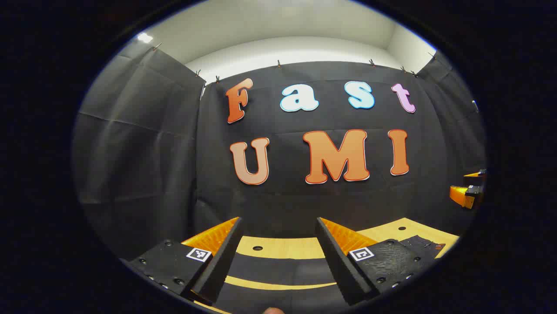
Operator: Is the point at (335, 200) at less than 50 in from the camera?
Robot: yes
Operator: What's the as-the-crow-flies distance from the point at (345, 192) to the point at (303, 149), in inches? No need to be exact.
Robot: 12 in
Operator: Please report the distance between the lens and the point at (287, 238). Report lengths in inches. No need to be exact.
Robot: 24 in
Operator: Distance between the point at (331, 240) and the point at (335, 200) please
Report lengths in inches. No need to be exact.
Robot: 23 in
